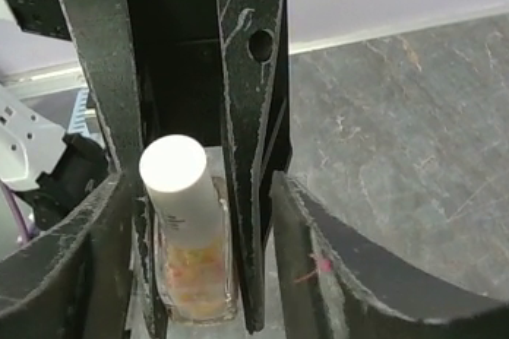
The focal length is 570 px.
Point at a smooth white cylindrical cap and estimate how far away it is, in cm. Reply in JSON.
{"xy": [173, 165], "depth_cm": 13.0}
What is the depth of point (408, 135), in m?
0.623
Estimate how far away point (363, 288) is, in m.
0.077
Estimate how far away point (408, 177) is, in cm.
58.9
